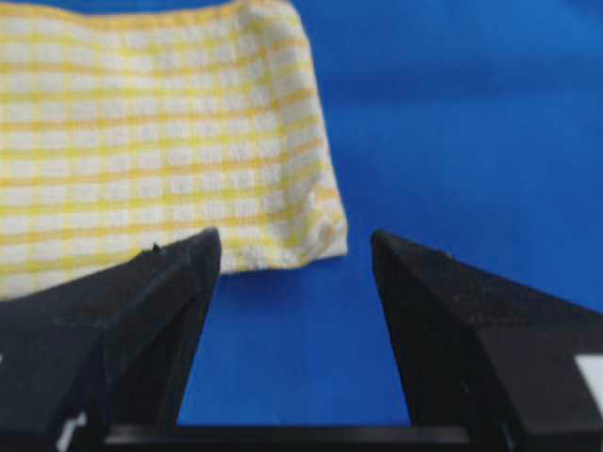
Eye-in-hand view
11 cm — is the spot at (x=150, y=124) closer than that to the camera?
no

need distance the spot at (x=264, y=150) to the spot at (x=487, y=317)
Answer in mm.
It comes to 195 mm.

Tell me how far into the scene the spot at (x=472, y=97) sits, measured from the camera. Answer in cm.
The depth is 30.4 cm.

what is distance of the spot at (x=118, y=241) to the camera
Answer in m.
Maybe 0.259 m.

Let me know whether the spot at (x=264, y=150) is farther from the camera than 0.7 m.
no

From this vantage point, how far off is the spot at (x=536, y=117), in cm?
Somewhere near 30.5 cm.

